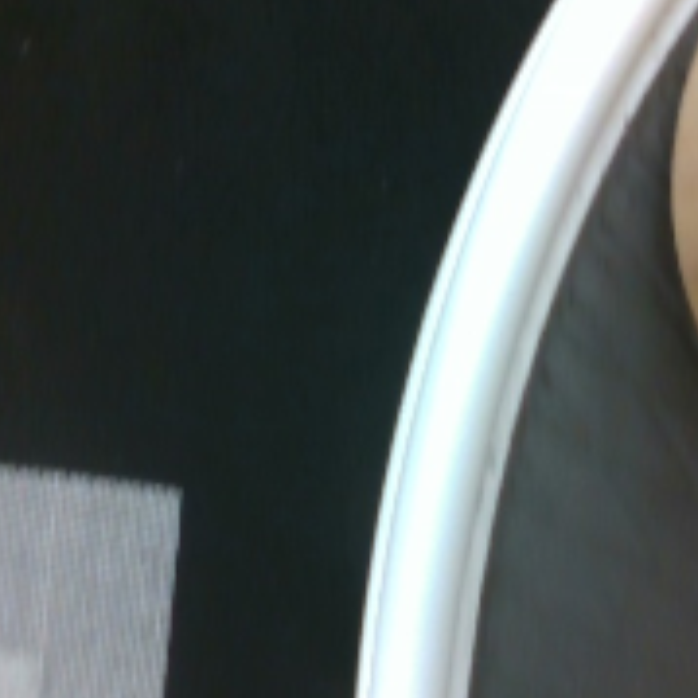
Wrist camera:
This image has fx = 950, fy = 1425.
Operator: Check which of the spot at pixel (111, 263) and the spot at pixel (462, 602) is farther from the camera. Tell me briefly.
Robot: The spot at pixel (111, 263) is further away.
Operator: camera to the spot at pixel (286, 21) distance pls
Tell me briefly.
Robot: That's 343 mm.
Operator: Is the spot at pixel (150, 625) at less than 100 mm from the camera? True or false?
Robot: False.
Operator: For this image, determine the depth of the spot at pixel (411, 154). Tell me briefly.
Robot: Roughly 337 mm from the viewpoint.
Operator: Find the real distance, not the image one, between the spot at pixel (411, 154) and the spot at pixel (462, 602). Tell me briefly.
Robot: Close to 197 mm.
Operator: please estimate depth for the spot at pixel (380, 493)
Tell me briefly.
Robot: Approximately 331 mm.
